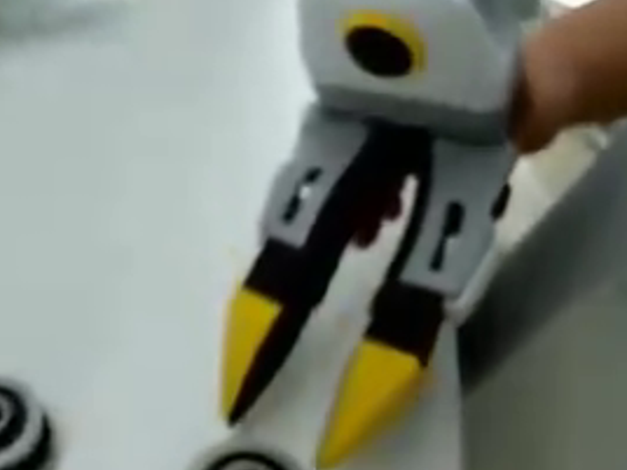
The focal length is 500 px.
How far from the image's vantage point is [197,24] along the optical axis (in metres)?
0.693

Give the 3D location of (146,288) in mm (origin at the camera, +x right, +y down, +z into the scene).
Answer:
(-82, 26, 234)

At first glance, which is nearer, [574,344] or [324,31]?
[324,31]

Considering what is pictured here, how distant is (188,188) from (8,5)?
1.853 ft

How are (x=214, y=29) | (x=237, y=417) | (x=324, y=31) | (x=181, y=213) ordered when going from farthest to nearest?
(x=214, y=29) → (x=181, y=213) → (x=237, y=417) → (x=324, y=31)

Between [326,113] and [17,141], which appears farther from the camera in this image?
[17,141]

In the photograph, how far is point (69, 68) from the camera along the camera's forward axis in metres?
0.479

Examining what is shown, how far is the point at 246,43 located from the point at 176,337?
1.702ft

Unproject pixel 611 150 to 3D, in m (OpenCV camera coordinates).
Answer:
(0.156, -0.045, 0.222)

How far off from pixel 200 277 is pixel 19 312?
0.093 m

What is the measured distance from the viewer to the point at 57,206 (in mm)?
275

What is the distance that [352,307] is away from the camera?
0.251 m

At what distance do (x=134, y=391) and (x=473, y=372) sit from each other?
0.586 feet

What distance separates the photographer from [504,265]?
0.867 ft

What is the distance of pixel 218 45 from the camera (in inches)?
23.73

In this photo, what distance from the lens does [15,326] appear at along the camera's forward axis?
195 millimetres

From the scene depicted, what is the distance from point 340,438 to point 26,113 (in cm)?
38.7

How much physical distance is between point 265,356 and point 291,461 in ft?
0.130

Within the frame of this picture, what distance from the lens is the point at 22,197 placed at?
0.906ft

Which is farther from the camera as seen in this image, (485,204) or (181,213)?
(181,213)

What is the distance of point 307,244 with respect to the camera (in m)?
0.184

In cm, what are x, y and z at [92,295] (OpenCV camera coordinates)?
(-10.6, 2.9, 22.2)

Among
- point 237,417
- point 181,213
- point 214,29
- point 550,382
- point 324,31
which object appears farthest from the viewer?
point 214,29
